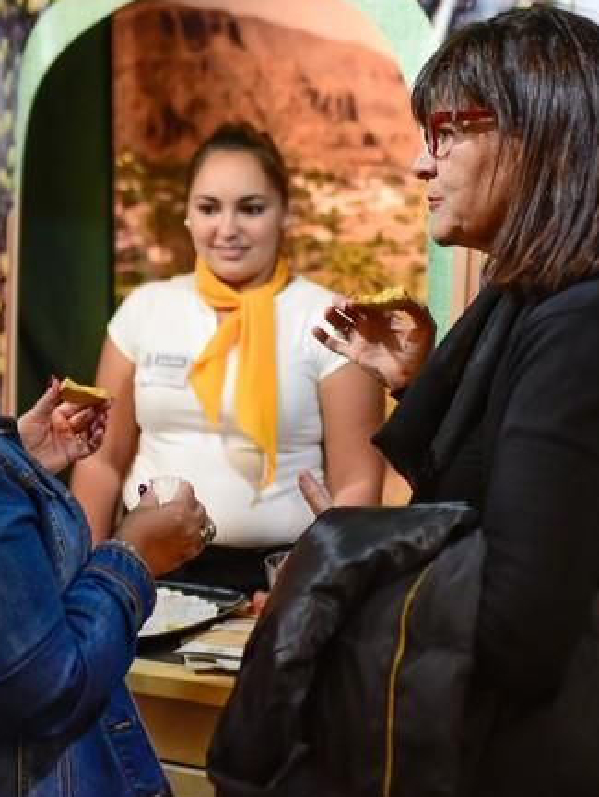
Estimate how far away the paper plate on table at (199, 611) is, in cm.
211.5
